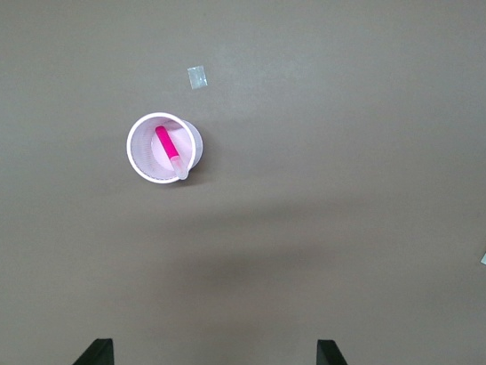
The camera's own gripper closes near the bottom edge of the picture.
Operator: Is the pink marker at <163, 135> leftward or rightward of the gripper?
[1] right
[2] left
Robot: 2
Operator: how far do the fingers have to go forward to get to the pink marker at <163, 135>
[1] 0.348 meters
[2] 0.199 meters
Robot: 1
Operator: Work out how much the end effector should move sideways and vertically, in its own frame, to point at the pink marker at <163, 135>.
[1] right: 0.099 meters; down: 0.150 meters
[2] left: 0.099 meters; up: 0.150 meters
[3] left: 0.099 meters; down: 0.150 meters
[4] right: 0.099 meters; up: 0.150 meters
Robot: 2
